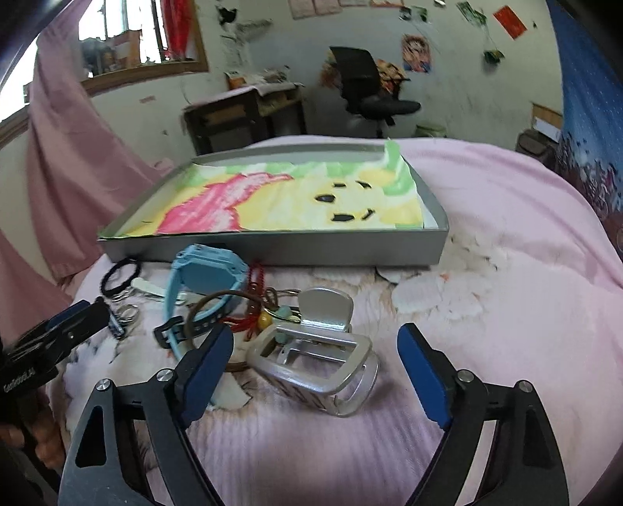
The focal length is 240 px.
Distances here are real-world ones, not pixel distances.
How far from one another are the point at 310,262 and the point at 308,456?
133 mm

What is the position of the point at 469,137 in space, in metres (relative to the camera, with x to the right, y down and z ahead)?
(1.474, -1.190, 1.684)

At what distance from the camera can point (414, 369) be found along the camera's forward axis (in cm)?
8.7

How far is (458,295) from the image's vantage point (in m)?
0.158

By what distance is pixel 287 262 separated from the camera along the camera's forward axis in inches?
7.24

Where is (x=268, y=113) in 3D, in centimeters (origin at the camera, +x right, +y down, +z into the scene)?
(-23.1, -75.6, 102.0)

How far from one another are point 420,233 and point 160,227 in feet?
0.924

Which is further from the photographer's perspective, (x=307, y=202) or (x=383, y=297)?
(x=307, y=202)

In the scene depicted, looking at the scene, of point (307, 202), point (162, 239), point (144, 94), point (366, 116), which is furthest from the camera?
point (366, 116)

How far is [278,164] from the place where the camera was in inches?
14.21

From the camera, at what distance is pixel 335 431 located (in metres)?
0.091

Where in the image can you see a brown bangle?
(218, 308)

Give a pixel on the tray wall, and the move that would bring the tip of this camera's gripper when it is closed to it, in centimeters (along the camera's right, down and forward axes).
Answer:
(312,251), offset (-0.2, -4.5, 4.4)

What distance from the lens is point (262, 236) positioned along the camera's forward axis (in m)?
0.164

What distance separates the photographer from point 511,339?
0.120 m

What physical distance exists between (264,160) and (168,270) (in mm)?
258

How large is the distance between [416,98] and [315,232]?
2204 millimetres

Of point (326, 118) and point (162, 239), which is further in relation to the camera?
point (326, 118)

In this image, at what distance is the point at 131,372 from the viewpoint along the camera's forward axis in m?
0.108
